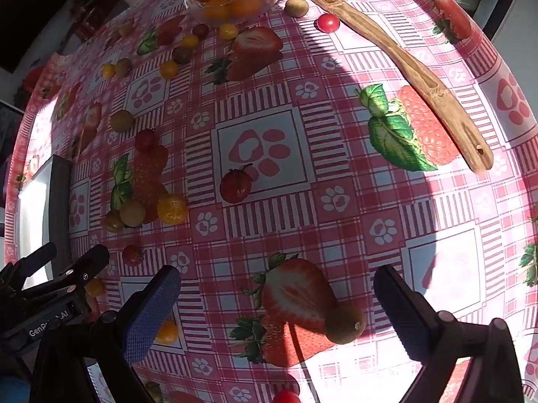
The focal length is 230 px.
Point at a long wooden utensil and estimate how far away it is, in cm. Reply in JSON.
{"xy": [465, 135], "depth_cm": 13.3}
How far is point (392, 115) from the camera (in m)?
0.16
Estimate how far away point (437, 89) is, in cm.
14.4
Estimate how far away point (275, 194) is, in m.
0.17
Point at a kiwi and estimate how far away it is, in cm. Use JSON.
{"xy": [120, 121], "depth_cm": 19.6}
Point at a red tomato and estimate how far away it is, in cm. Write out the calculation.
Pixel: (235, 187)
Edge pixels: (233, 169), (238, 202)
Apparent size = sqrt((238 - 233)**2 + (202 - 169)**2) = 33 px
Real size ~ 2.4 cm
Distance = focal length * real size / apparent size = 230 * 2.4 / 33 = 16.7 cm
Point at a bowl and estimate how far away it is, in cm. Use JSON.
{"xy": [245, 8], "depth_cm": 18.0}
